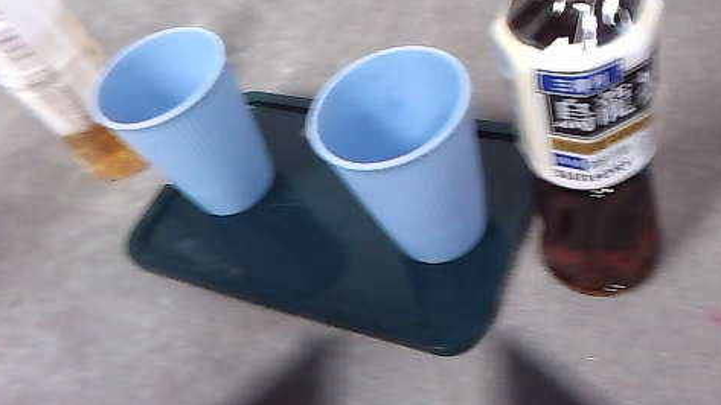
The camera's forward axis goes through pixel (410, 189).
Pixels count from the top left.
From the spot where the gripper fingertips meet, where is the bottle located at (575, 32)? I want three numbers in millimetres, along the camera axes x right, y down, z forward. (56, -84, 114)
